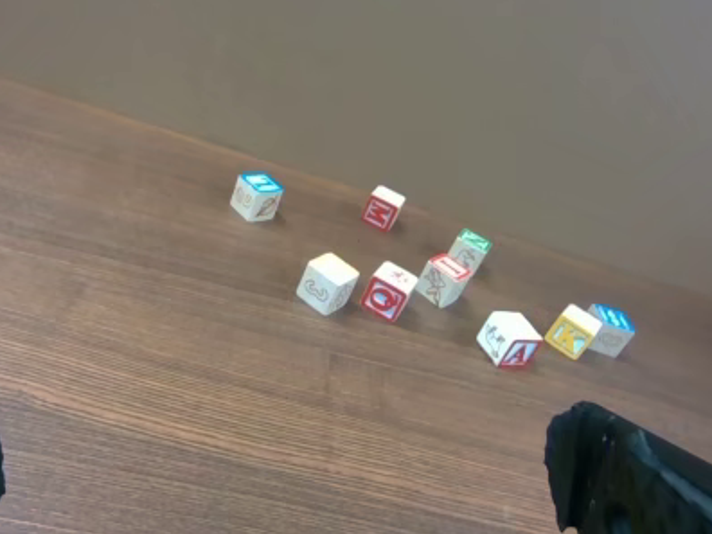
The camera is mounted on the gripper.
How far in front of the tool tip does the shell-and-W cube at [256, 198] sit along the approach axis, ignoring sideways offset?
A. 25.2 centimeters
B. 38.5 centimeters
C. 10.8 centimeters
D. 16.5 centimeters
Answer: B
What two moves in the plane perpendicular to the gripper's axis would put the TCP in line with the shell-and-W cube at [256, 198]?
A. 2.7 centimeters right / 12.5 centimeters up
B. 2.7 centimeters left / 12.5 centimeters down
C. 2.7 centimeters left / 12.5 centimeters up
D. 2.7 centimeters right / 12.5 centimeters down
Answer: B
